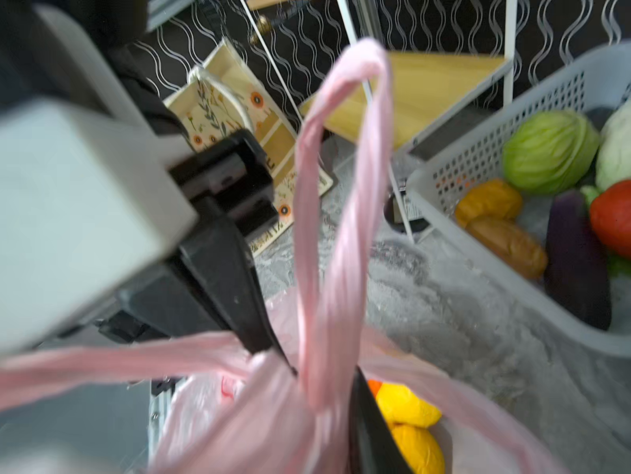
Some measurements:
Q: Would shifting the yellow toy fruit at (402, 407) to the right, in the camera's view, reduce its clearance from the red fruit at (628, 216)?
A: yes
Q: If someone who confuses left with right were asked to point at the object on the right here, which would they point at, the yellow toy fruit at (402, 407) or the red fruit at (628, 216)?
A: the yellow toy fruit
